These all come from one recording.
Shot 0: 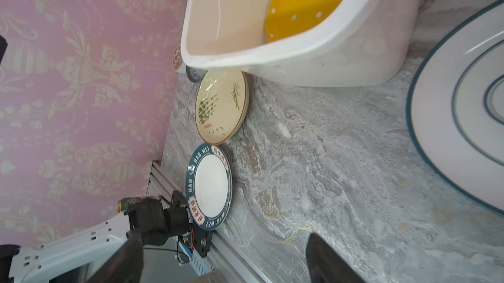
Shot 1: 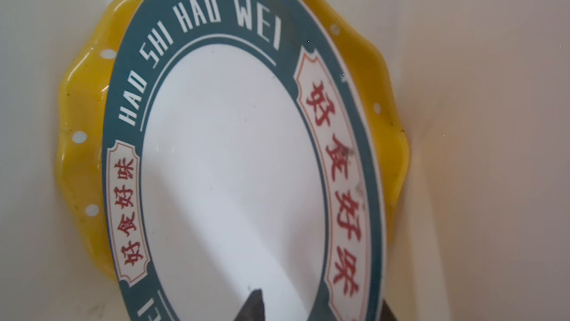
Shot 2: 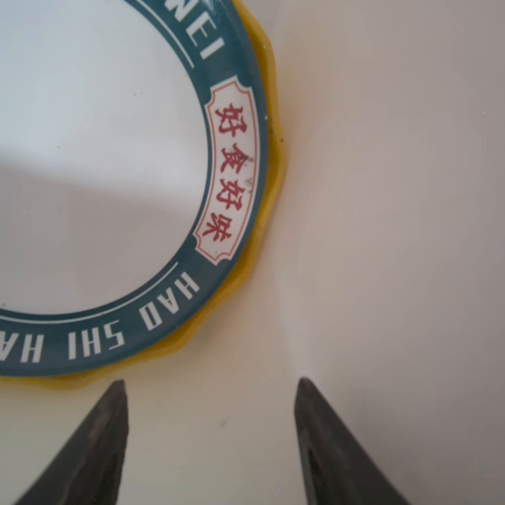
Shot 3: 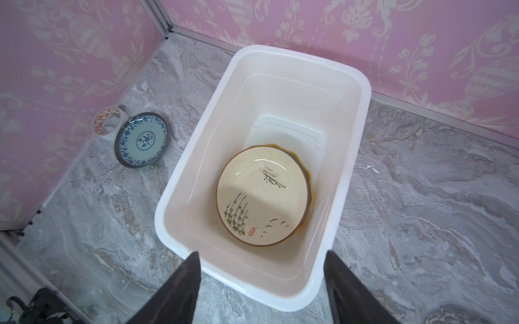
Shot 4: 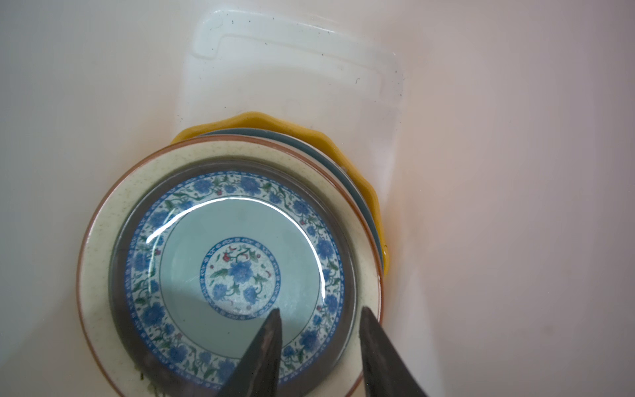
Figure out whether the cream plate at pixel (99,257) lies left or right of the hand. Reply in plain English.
The lateral correction needed for the cream plate at pixel (99,257) is to the left.
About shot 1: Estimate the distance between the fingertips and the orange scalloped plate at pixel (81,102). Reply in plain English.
The distance separating the orange scalloped plate at pixel (81,102) from the fingertips is 173 millimeters.
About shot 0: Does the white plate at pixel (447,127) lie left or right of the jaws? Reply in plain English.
The side of the gripper that the white plate at pixel (447,127) is on is the right.
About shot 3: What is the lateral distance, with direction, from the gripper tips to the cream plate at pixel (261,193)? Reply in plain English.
Lining my fingers up with the cream plate at pixel (261,193) takes a sideways move of 4 millimeters right.
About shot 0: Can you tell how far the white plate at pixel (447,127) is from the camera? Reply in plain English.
The camera is separated from the white plate at pixel (447,127) by 199 millimeters.
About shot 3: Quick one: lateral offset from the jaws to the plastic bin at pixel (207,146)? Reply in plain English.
Seen from the wrist camera, the plastic bin at pixel (207,146) is offset from the fingertips by 87 millimeters left.
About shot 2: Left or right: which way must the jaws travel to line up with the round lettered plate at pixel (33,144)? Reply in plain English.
To bring the tool in line with the round lettered plate at pixel (33,144), nudge it left.
